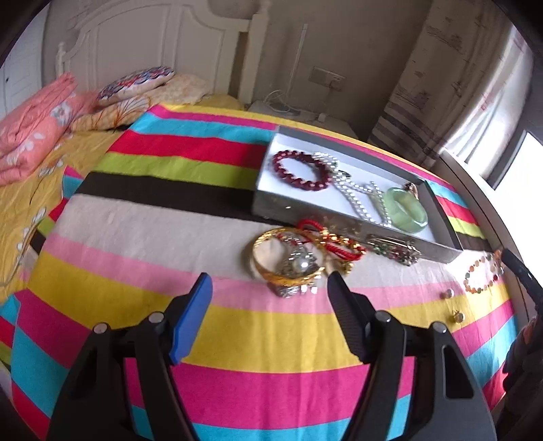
the spot at pixel (281, 49) → the spot at pixel (386, 205) length (mm) ... 957
camera-to-spot at pixel (281, 49) distance (mm) ... 743
camera-to-spot at pixel (435, 234) distance (mm) ... 251
the spot at pixel (219, 235) depth estimate (mm) ... 179
z offset the spot at pixel (296, 300) from the spot at pixel (132, 329) (mm) ... 87
the spot at pixel (386, 205) camera depth (mm) ... 245
